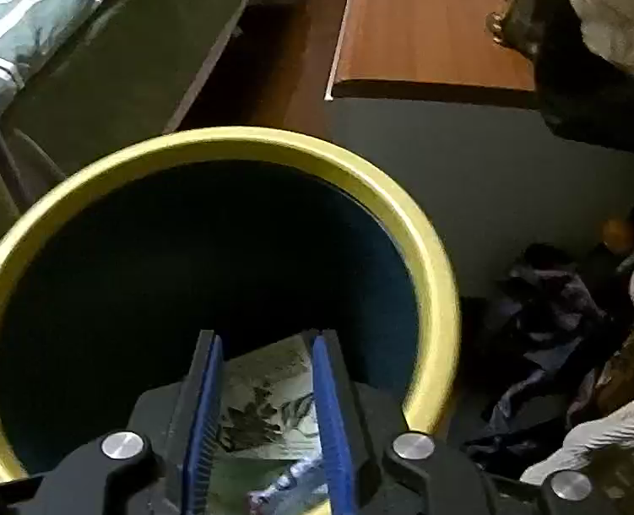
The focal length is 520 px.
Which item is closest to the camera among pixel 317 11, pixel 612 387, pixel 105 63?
pixel 612 387

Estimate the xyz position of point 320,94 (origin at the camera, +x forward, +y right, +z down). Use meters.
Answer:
(1.546, 0.015, -0.498)

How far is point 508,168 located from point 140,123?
699mm

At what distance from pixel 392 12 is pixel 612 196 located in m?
0.369

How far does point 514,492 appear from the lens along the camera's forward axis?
0.077 m

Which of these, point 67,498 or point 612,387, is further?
point 612,387

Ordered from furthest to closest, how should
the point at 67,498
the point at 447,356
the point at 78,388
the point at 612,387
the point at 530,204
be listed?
1. the point at 530,204
2. the point at 612,387
3. the point at 78,388
4. the point at 447,356
5. the point at 67,498

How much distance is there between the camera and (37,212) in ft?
0.850

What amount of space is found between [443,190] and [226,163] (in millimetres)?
387

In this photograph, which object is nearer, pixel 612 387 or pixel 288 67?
pixel 612 387

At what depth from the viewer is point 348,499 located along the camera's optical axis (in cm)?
7.4

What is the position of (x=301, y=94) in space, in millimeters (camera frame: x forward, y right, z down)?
(1554, -42, -502)

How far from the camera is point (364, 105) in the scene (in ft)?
1.792

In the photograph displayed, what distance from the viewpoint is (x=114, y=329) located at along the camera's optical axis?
1.038ft

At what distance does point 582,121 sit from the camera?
0.322 metres

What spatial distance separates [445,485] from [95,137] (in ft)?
2.889

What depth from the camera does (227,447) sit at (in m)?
0.379

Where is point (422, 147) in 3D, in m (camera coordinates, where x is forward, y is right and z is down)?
(0.574, 0.121, -0.124)

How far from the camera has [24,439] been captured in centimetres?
21.0

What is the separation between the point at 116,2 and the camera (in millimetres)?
841

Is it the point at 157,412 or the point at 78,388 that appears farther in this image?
the point at 78,388

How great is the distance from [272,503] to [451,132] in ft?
1.374

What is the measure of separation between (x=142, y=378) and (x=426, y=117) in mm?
395
